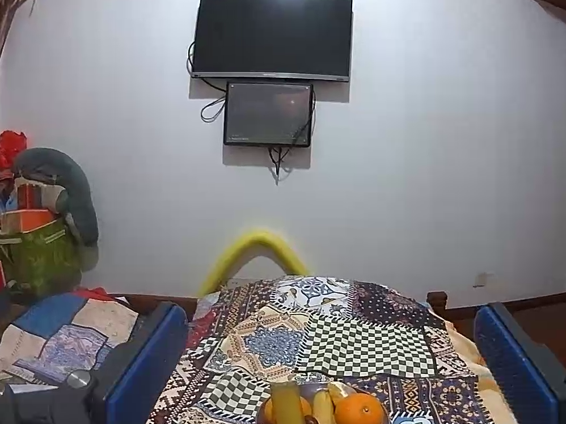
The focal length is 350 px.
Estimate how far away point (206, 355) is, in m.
0.570
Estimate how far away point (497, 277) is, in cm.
191.0
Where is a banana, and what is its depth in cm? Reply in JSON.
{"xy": [325, 411], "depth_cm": 43.4}
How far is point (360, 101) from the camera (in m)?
1.595
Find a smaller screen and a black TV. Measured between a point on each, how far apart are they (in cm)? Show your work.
Smaller screen: pixel (268, 114), depth ≈ 147.7 cm
Black TV: pixel (273, 35), depth ≈ 141.6 cm
Offset across the image ≈ 36.5 cm
Depth offset = 147.7 − 141.6 = 6.1 cm
Straight-line distance = √(offset across the image² + depth offset²) = √(36.5² + 6.1²) = 37.0 cm
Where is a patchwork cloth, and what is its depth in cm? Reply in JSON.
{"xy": [360, 346], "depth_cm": 67.8}
